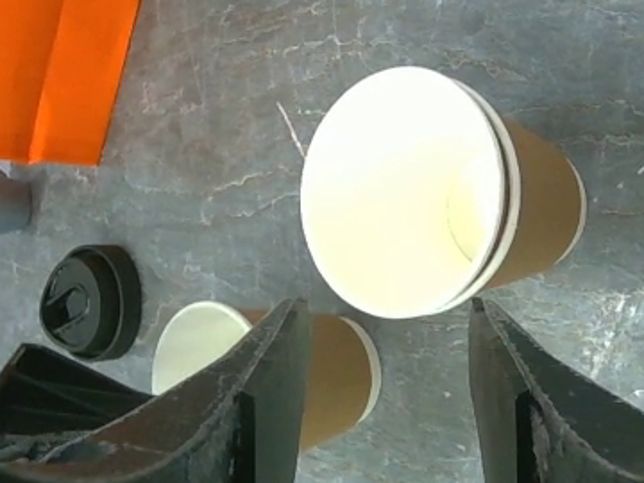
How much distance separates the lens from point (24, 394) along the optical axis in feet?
0.983

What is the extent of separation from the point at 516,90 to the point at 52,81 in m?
0.359

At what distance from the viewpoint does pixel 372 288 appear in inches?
10.09

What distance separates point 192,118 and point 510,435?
1.428 feet

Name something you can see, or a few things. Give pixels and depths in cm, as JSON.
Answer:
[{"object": "nested cups", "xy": [437, 197], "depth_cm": 32.1}]

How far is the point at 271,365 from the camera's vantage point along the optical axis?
0.108 metres

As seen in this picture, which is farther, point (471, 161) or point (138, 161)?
point (138, 161)

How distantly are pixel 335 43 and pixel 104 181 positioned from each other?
0.257 metres

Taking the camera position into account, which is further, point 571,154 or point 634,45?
point 571,154

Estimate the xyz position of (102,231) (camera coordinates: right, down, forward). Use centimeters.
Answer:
(-17.3, -0.8, 57.8)

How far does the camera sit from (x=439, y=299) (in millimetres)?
233

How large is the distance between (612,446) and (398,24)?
33.5cm

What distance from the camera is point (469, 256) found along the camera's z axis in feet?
1.054

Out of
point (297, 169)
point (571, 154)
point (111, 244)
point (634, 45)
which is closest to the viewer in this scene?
point (634, 45)

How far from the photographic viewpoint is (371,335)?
385 millimetres

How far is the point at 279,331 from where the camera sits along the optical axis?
0.406 ft

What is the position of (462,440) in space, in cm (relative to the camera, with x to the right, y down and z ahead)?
(7.0, 9.9, 34.4)

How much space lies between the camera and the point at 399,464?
1.215 ft
